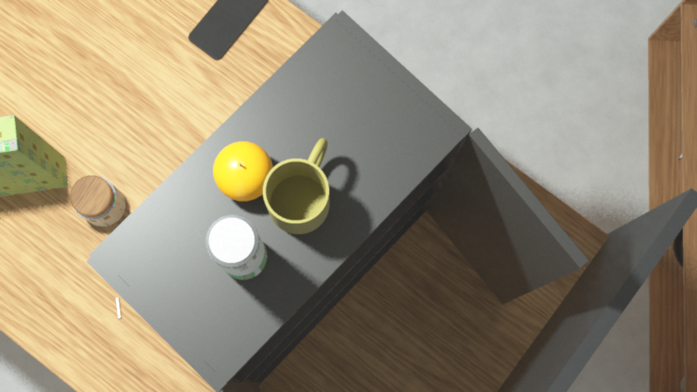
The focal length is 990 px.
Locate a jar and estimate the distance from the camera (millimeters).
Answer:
[97, 201], 1576 millimeters

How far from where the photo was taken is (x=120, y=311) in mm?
1644

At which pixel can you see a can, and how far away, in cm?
(236,246), 99.0 cm

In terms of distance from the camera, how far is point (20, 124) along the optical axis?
144.8 centimetres

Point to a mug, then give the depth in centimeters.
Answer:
[298, 192], 113.3 centimeters

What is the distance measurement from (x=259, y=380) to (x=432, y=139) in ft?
2.085

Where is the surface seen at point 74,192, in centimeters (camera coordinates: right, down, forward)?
(-43.6, -0.6, 157.9)

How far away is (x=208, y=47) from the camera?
1721mm

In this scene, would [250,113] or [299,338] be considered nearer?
[250,113]

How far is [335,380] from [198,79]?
1.854ft

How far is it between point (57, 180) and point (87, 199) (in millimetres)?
83

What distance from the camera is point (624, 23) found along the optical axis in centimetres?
240.2

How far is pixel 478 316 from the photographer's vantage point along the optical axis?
1.650 meters

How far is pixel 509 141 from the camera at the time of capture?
2.345 m

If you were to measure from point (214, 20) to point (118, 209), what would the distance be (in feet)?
1.220

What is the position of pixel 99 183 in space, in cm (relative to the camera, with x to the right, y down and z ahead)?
(-39.7, -2.0, 158.2)

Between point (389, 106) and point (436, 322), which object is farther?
point (436, 322)

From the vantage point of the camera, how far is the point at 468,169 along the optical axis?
1261mm

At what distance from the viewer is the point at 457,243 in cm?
163.8

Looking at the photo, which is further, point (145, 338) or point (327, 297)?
point (145, 338)
